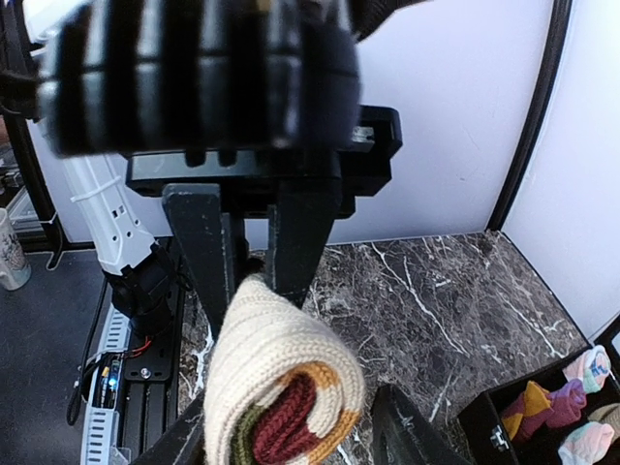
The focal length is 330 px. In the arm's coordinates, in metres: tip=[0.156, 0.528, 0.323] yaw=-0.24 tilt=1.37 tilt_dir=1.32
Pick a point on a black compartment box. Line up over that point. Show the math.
Black compartment box: at (491, 448)
Going straight down, the gripper lands at: (302, 401)
Gap right in the image ≈ 0.240 m
Gap up in the image ≈ 0.036 m (measured in the arm's xy plane; from this camera angle, the point appears below the landing spot)
Image right, in the arm's axes = (cos(yaw), sin(yaw)) = (cos(-0.24), sin(-0.24)) = (0.971, -0.238)
Image up, in the arm's axes = (-sin(yaw), cos(yaw)) = (0.238, 0.971)
Move = gap right * image right + gap up * image up = 0.240 * (0.971, -0.238) + 0.036 * (0.238, 0.971) = (0.242, -0.022) m
Goal = tip + move = (0.156, 0.528) + (0.242, -0.022) = (0.398, 0.506) m
Length of the move = sqrt(0.242^2 + (-0.022)^2) = 0.243 m
Lined up before the move (within 0.02 m)? 0.243 >= 0.02, so no
